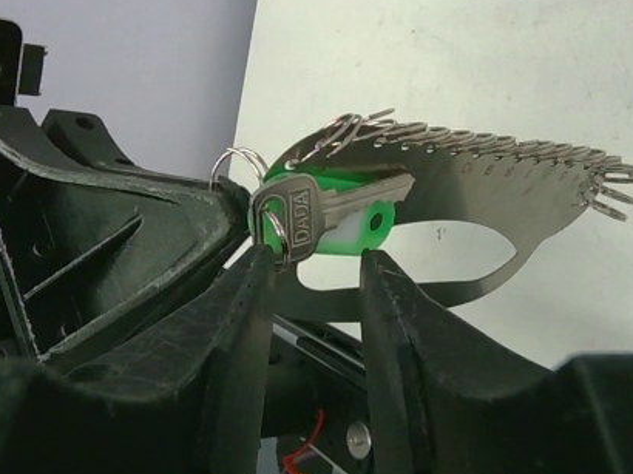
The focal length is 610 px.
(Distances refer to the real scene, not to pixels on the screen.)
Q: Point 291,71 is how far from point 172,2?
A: around 19 centimeters
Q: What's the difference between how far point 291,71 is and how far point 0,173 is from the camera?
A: around 45 centimeters
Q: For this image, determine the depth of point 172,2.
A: around 72 centimeters
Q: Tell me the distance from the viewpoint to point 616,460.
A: around 3 centimeters
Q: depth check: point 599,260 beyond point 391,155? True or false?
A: true
